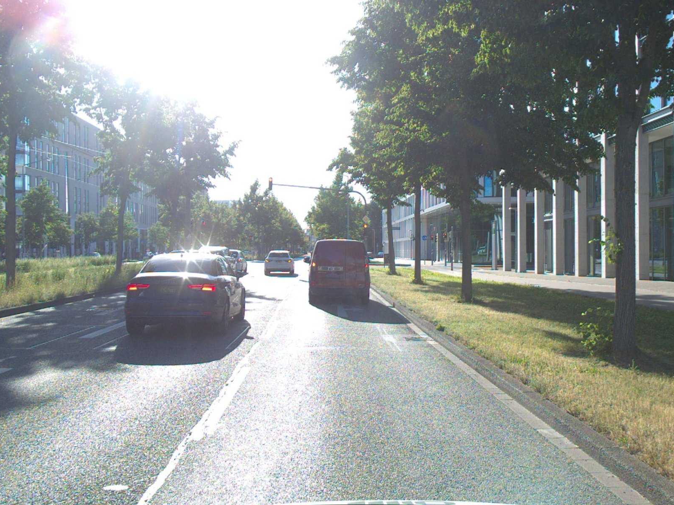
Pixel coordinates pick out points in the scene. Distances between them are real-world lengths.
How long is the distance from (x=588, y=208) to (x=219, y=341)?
35704 mm

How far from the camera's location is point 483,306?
16101 mm

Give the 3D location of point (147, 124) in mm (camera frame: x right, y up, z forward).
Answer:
(-7222, 4644, 26265)

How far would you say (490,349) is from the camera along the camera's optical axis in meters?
9.06

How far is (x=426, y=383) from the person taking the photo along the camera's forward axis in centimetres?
771

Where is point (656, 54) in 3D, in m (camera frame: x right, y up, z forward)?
(3.74, 2.21, 7.80)

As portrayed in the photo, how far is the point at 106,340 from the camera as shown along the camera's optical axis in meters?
11.0

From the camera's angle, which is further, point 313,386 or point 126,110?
point 126,110

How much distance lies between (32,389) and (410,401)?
397 centimetres

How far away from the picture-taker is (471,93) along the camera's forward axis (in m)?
15.3

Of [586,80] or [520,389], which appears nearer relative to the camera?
[520,389]

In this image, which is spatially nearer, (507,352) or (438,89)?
(507,352)

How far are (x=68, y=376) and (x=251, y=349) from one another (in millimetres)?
2769

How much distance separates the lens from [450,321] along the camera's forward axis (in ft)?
41.2

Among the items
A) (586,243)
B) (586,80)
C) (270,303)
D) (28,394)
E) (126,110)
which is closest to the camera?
(28,394)

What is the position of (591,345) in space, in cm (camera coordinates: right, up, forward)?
(381, -133, 1005)

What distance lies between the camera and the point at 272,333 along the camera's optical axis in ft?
39.0

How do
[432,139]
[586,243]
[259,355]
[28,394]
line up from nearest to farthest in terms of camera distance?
[28,394], [259,355], [432,139], [586,243]

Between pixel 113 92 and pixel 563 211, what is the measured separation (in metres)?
27.6

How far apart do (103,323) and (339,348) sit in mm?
5532

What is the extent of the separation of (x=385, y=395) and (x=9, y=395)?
3776 mm

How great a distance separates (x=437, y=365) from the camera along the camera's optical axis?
8863mm

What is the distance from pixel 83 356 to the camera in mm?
9413
